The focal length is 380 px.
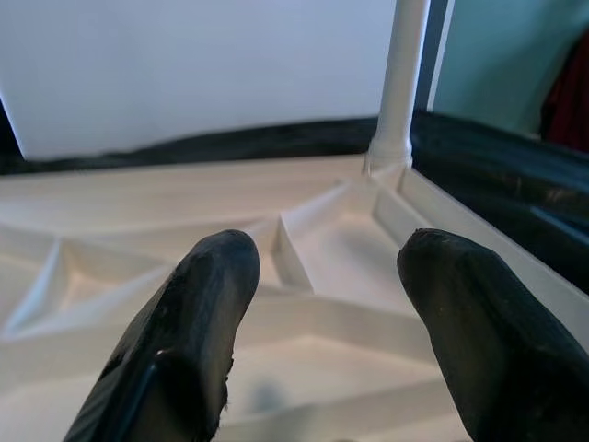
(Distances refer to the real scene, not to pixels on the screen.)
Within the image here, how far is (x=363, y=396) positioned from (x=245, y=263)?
121 millimetres

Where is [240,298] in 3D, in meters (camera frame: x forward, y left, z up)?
(0.085, 0.013, -0.018)

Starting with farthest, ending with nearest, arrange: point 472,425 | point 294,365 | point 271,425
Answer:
1. point 294,365
2. point 271,425
3. point 472,425

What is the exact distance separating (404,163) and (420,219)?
0.098 m

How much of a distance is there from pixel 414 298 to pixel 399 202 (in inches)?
9.90

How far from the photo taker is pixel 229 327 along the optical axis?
77mm

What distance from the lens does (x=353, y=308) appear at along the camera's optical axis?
0.216 m

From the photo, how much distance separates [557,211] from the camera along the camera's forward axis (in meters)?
0.346

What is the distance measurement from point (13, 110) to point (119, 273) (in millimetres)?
328

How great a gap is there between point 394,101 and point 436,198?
113 mm

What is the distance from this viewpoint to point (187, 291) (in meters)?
0.067

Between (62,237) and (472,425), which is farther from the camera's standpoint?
(62,237)

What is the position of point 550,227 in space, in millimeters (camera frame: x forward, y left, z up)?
(316, -214, -6)

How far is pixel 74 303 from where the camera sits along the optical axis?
0.232 metres

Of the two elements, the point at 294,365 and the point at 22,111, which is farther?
the point at 22,111

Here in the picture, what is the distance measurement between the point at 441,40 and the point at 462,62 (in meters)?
0.088

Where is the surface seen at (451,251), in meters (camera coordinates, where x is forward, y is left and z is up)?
(0.080, -0.033, -0.007)

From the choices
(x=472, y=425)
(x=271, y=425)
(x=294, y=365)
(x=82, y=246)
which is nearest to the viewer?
(x=472, y=425)

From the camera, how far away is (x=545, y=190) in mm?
386

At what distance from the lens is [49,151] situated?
46.7 cm

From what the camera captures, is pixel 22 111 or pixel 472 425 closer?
pixel 472 425

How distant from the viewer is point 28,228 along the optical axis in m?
0.285

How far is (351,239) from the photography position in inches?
11.92
